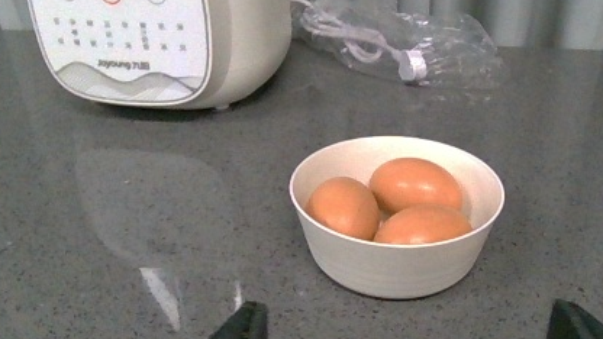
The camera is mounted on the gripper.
Figure out whether the white bowl seen at (397, 268) lies left or right of the hand.
Answer:
Right.
From the tips of the fingers, how far forward along the approach axis is the white bowl seen at (397, 268)? A rough figure will do.
Answer:
0.15 m.
